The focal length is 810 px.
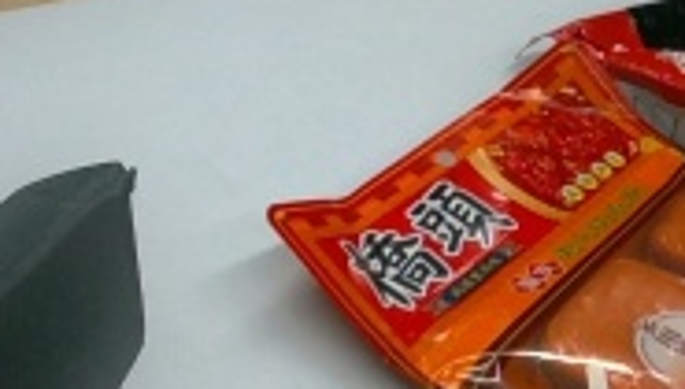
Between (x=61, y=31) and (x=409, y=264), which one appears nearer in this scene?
(x=409, y=264)

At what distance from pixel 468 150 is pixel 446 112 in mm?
57

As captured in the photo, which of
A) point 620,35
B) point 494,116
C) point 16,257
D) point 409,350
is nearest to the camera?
point 16,257

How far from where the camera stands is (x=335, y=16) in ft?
1.455

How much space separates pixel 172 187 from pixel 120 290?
218 mm

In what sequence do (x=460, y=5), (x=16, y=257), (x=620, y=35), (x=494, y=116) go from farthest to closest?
(x=460, y=5) > (x=620, y=35) > (x=494, y=116) > (x=16, y=257)

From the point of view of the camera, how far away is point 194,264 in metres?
0.273

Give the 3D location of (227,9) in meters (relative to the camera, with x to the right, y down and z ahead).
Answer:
(-0.060, -0.099, 0.444)

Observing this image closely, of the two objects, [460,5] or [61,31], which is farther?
[460,5]

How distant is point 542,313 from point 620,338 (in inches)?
0.96

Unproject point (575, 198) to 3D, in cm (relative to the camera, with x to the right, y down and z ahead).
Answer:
(8.8, 0.1, 29.8)

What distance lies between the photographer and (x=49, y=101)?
0.355 meters

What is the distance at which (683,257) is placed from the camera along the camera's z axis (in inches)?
10.20

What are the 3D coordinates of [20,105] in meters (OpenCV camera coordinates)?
(-0.135, -0.037, 0.351)

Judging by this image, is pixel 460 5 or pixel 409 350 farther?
pixel 460 5

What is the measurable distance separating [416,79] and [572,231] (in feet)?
0.453

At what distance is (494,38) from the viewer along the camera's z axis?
43.5cm

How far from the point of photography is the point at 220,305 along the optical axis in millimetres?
257

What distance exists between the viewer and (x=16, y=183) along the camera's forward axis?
12.01 inches

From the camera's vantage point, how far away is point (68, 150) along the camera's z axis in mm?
326

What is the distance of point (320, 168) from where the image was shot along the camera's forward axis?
32.5 cm

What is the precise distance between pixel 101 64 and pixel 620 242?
0.249 meters

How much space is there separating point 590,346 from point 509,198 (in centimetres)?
8.2
